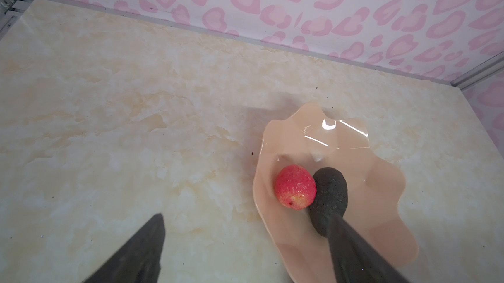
Query: how far the fruit bowl seen at (330, 124) from gripper fingers
It may not be in the frame, in which case answer 'N/A'.
Result: About 29.9 centimetres.
